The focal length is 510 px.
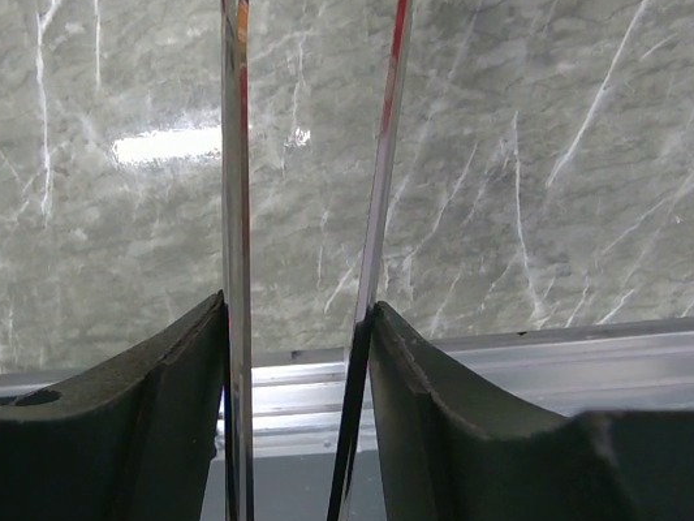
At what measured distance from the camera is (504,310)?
338 mm

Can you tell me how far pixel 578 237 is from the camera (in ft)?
1.027

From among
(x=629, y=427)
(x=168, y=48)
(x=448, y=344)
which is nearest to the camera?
(x=629, y=427)

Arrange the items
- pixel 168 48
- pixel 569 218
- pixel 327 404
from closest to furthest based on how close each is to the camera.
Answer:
pixel 168 48 → pixel 569 218 → pixel 327 404

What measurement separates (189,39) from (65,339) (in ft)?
0.725

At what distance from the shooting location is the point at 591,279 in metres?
0.328

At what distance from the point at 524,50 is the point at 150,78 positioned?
192 millimetres

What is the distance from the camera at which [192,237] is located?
30.5cm

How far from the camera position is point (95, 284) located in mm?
320

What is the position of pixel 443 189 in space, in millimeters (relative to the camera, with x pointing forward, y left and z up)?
(295, -55, 41)

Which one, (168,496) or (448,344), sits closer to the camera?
(168,496)

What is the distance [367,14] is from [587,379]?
0.286m

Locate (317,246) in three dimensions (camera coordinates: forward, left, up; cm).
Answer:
(31.1, 1.9, 0.8)

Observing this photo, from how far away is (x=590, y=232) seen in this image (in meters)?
0.311

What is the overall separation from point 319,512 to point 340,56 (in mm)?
360

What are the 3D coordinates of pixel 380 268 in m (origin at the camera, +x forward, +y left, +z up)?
(0.319, -0.021, -0.005)

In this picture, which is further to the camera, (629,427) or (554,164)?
(554,164)

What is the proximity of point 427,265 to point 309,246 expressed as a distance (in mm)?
74

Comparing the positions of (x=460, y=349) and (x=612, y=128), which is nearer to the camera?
(x=612, y=128)

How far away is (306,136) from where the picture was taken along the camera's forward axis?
0.276 m

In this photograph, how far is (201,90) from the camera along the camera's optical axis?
0.262 m

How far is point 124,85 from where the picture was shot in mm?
259

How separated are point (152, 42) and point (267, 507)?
0.366 meters
